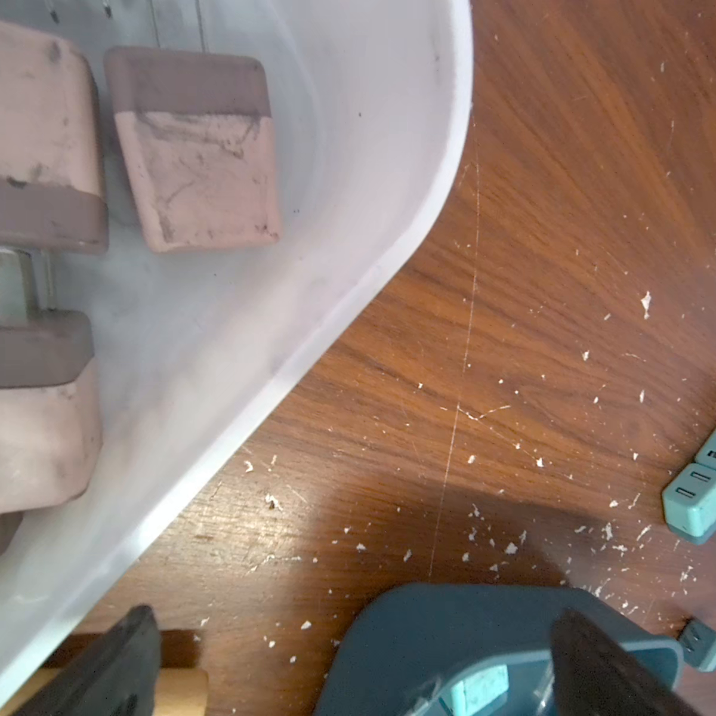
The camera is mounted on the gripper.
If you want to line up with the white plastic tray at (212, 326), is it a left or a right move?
Left, as far as I can tell.
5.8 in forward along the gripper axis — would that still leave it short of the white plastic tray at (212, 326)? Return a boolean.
false
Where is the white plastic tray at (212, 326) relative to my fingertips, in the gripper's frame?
Shift 1.9 in left, 1.5 in up and 2.9 in forward.
